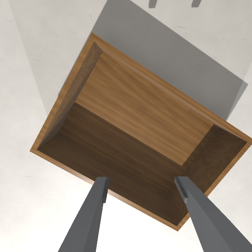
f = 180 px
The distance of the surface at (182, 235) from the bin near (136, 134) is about 24.5 cm.
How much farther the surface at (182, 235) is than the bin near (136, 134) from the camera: 5.8 cm.
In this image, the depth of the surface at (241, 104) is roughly 31.1 cm.
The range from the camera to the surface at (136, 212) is 36.7 cm.
